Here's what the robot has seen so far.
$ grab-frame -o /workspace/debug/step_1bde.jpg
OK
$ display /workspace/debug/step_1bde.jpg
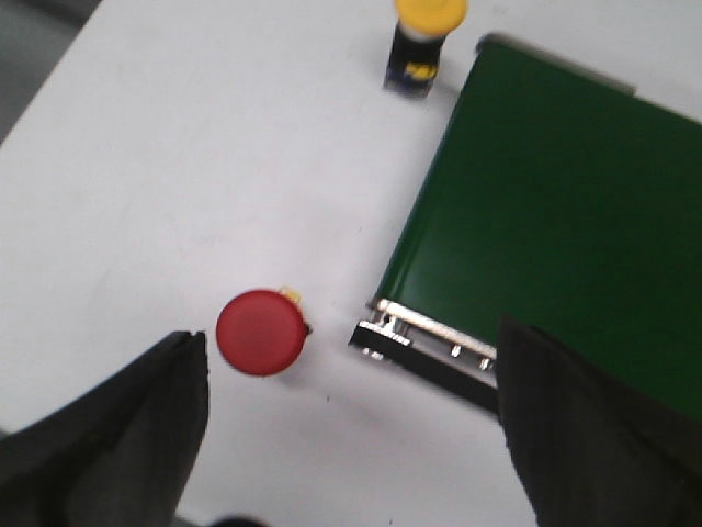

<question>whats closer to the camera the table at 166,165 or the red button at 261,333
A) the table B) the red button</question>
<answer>B)</answer>
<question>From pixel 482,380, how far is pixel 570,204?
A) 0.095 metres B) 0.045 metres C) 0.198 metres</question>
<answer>A)</answer>
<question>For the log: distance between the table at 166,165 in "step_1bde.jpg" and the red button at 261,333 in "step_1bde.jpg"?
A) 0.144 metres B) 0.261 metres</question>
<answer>A)</answer>
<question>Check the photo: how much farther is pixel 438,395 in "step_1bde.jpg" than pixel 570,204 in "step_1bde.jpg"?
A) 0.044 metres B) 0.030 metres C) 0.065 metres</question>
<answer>A)</answer>
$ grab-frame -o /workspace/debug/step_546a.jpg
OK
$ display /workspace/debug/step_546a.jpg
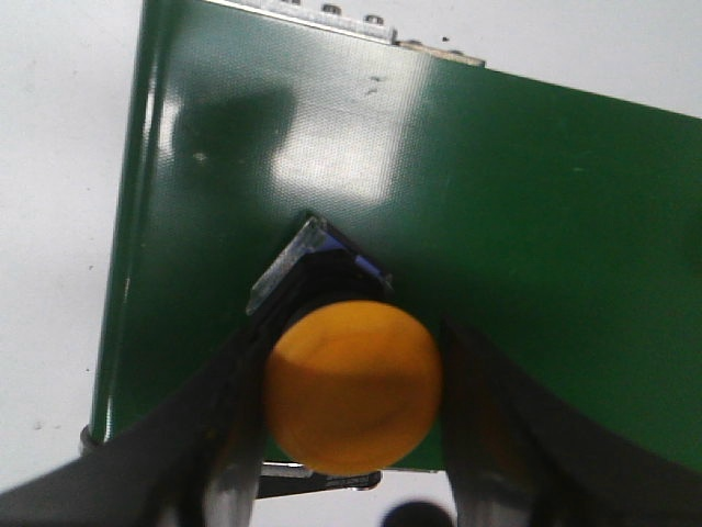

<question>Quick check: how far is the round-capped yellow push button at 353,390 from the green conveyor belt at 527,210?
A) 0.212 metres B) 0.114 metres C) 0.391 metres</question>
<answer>B)</answer>
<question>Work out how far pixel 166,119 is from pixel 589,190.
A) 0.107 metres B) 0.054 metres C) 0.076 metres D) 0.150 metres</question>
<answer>D)</answer>
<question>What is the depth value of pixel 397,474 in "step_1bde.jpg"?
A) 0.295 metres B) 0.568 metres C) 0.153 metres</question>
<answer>A)</answer>
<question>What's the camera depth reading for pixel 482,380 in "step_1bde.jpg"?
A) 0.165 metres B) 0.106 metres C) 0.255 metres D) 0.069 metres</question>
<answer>C)</answer>
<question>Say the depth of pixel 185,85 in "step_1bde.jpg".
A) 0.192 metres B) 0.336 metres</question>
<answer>B)</answer>
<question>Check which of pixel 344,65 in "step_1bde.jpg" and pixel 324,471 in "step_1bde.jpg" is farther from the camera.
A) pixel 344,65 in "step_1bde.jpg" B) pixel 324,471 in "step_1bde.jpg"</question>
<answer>A)</answer>
